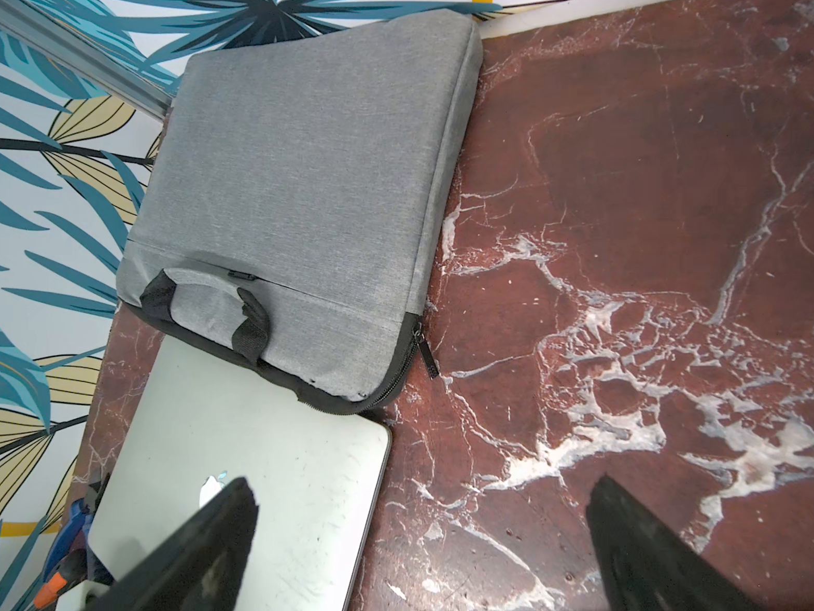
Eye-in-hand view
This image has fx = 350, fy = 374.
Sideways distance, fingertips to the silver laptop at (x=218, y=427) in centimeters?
19.5 cm to the left
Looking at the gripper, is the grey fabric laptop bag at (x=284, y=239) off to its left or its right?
left
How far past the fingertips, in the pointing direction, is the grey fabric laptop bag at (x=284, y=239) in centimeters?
24.0 cm
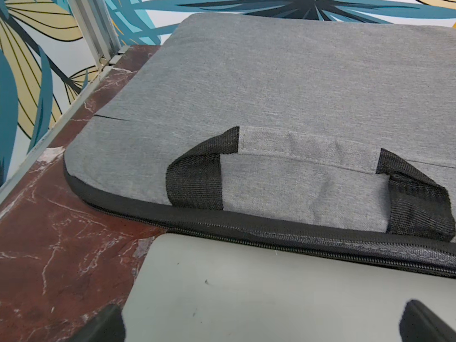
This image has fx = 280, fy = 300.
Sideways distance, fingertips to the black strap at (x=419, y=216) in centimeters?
9.7 cm to the right
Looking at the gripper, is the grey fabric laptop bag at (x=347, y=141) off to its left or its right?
right
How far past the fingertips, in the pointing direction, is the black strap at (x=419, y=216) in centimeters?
7.5 cm
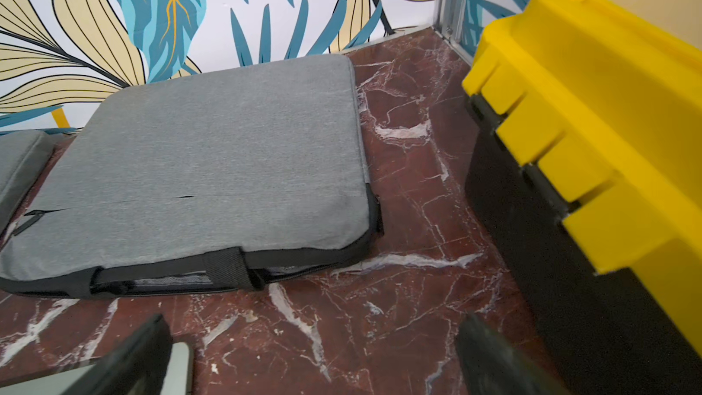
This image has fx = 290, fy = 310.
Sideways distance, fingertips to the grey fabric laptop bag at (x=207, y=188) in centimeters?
11.4 cm to the left
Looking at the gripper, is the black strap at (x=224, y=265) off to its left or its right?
left
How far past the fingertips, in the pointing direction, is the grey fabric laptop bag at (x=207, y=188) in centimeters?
20.4 cm
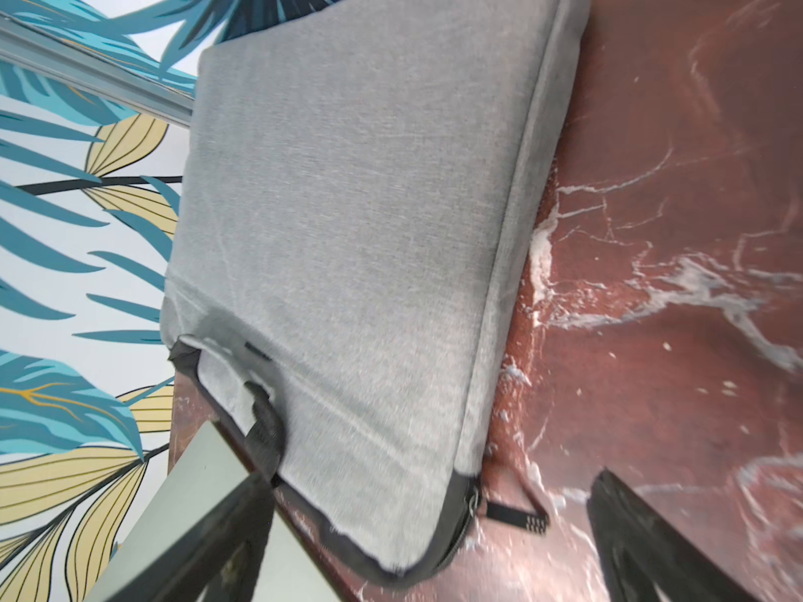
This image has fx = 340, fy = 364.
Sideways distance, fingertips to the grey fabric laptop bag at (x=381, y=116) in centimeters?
2.8 cm to the left
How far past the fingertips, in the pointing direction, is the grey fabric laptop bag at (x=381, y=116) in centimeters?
14.9 cm
